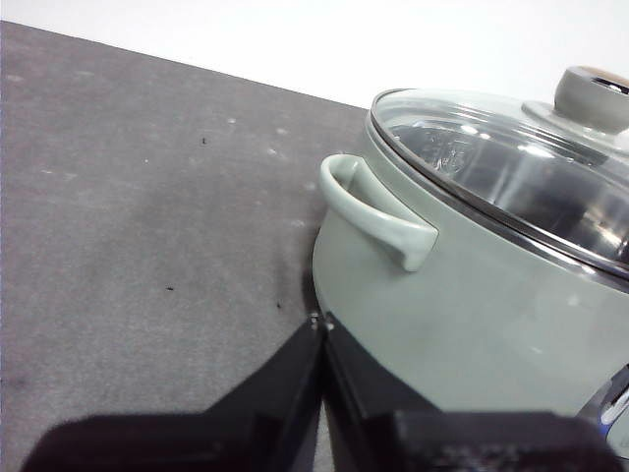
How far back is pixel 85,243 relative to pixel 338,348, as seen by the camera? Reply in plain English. How much farther pixel 85,243 is than pixel 338,348 from the camera: 0.204 m.
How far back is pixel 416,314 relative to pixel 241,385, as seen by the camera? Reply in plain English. How much farther pixel 416,314 is than pixel 241,385 from the camera: 0.135 m.
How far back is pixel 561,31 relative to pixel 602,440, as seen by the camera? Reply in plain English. How much farther pixel 561,31 is than pixel 602,440 from the camera: 0.700 m.
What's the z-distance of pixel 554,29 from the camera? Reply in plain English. Measured from the camera, pixel 554,29 is 0.750 m away.
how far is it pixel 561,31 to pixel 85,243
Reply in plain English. The real-world distance between pixel 561,31 and pixel 85,243 is approximately 0.800 m.
